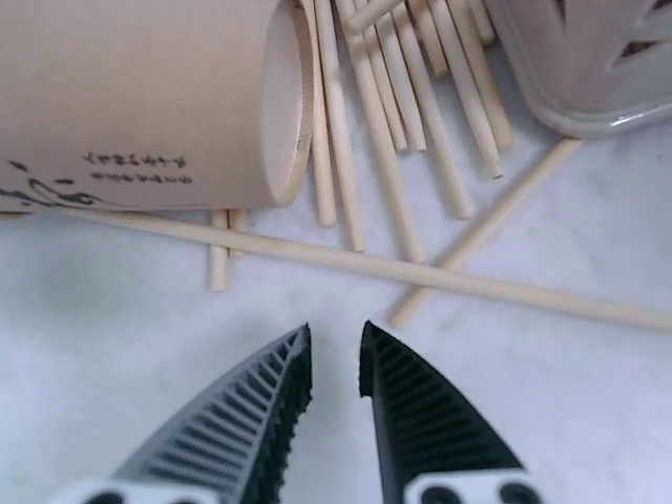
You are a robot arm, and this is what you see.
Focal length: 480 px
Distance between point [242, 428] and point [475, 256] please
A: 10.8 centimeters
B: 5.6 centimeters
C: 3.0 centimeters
A
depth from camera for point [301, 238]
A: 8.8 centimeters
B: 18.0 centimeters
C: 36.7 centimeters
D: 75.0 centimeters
B
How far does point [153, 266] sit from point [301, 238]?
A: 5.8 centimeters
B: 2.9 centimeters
A
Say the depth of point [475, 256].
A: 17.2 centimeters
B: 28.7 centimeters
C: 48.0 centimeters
A
